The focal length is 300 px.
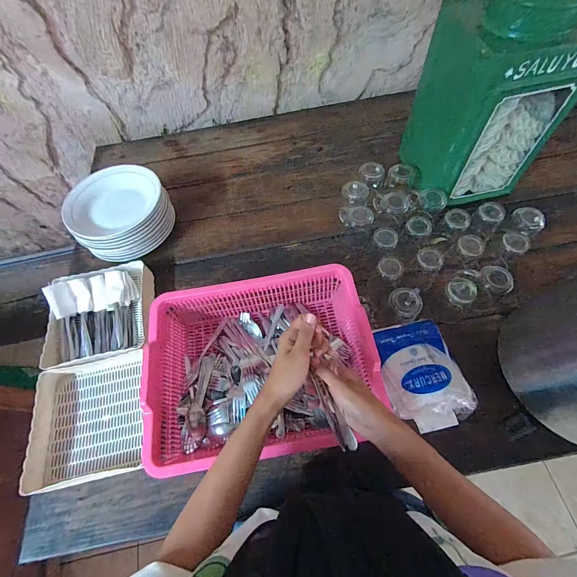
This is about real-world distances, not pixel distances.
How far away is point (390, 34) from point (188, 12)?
56.6cm

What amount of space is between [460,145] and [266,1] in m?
0.610

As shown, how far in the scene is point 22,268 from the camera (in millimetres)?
1467

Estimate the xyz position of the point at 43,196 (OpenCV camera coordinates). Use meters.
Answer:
(-0.957, -0.358, 1.183)

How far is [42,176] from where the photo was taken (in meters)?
1.117

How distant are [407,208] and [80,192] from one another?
29.37 inches

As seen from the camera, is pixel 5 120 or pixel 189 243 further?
pixel 5 120

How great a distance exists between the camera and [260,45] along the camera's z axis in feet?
2.790

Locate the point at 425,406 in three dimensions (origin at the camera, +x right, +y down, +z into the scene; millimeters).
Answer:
(235, 202, 519)

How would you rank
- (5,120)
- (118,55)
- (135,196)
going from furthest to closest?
(5,120) > (118,55) > (135,196)

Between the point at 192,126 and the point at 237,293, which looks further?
the point at 192,126

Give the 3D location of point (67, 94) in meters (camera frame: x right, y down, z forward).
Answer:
(-0.651, -0.571, 0.891)

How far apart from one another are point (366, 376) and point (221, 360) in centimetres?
28.4

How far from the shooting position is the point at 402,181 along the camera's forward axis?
759mm

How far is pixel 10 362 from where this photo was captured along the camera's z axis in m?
1.450

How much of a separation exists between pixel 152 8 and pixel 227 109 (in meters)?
0.316

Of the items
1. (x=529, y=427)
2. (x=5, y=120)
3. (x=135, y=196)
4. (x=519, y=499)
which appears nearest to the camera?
(x=529, y=427)

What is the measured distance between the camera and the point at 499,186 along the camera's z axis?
2.455 ft

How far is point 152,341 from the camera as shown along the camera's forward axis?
53.5cm

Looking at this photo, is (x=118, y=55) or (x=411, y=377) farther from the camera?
(x=118, y=55)

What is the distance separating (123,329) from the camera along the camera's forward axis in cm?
67.2

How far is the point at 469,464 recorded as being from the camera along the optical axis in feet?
1.841

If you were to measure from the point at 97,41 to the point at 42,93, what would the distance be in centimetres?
25.2
